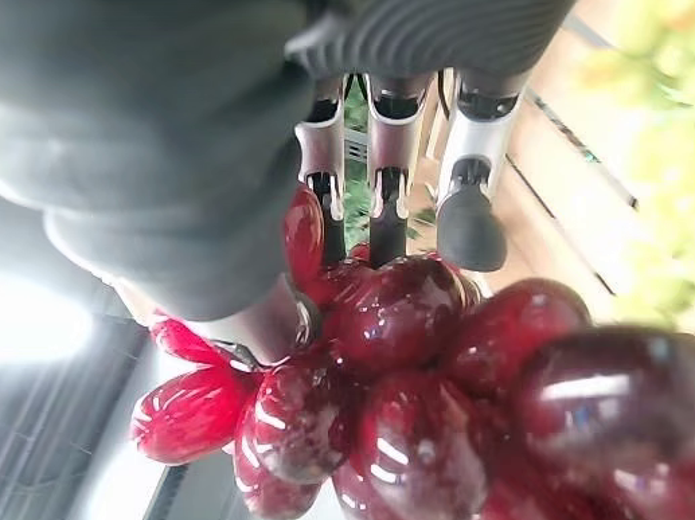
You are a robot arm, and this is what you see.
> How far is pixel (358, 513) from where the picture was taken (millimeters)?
Looks like 84 millimeters.
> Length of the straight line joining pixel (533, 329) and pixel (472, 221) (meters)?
About 0.061 meters, straight-line.
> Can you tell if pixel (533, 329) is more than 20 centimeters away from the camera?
No.
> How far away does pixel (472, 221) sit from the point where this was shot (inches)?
Depth: 5.4 inches.
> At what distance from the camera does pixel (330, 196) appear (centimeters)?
I'd say 15.7 centimeters.
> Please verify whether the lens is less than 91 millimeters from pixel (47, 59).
Yes.
